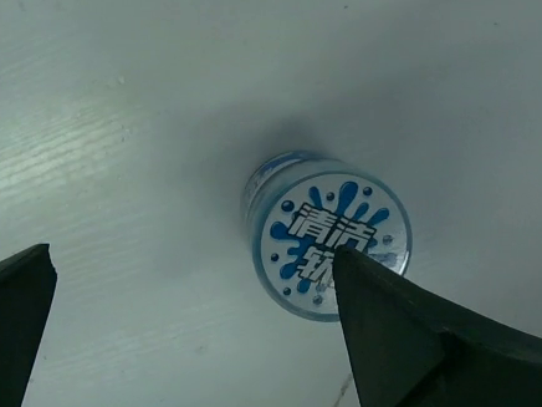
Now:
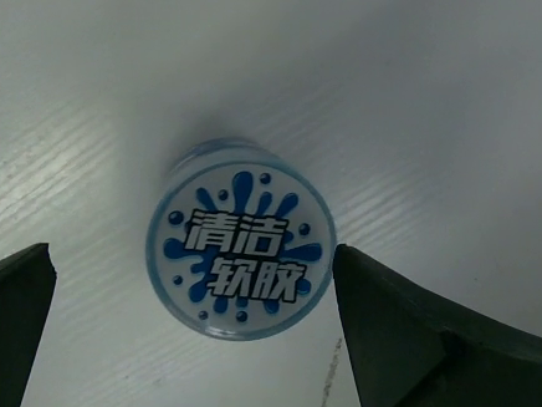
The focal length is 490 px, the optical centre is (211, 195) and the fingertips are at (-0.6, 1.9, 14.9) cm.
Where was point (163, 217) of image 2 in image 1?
[277, 203]
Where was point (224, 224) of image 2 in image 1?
[324, 220]
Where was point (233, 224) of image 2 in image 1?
[331, 222]
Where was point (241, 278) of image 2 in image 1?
[326, 268]
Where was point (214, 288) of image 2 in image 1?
[302, 270]
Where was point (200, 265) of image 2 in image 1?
[296, 249]
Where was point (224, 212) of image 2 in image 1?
[327, 210]
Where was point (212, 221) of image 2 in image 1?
[315, 216]
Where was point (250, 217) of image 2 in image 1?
[347, 219]
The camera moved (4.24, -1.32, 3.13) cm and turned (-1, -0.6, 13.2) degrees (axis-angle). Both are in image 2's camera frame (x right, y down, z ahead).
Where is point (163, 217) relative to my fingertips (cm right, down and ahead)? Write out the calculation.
Match in image 1: (277, 203)
Lens distortion: small
Corrected for the turn = (277, 203) rotated by (1, 0.6, -13.2) degrees = (281, 179)
Parallax in x = 281 - 163 = 118 px
Pixels from centre = 281 - 211 = 70 px
Depth = (focal length × move right - pixels from centre × move ahead) / parallax = (490 × 4.24 - 70 × 3.13) / 118 = (2077.6 - 219.1) / 118 = 1858.5 / 118 = 15.8 cm
Right of the camera = (x - centre x) × depth / focal length = (163 - 211) × 15.8 / 490 = -1.5 cm
Down from the camera = (y - centre y) × depth / focal length = (217 - 195) × 15.8 / 490 = 0.7 cm
From the fingertips = (right, down, depth) - fingertips = (-1.5, 0.7, 15.8) - (-0.6, 1.9, 14.9) = (-0.9, -1.2, 0.9) cm
Would closing now pinch that exact spot? maybe
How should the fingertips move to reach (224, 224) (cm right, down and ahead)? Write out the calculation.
Match in image 1: (324, 220)
Lens distortion: small
Corrected for the turn = (324, 220) rotated by (1, 0.6, -13.2) degrees = (331, 184)
Parallax in x = 331 - 224 = 107 px
Pixels from centre = 331 - 211 = 120 px
Depth = (focal length × move right - pixels from centre × move ahead) / parallax = (490 × 4.24 - 120 × 3.13) / 107 = (2077.6 - 375.6) / 107 = 1702 / 107 = 15.9 cm
Right of the camera = (x - centre x) × depth / focal length = (224 - 211) × 15.9 / 490 = 0.4 cm
Down from the camera = (y - centre y) × depth / focal length = (224 - 195) × 15.9 / 490 = 0.9 cm
From the fingertips = (right, down, depth) - fingertips = (0.4, 0.9, 15.9) - (-0.6, 1.9, 14.9) = (1.0, -1.0, 1.0) cm
Would closing now pinch that exact spot? maybe
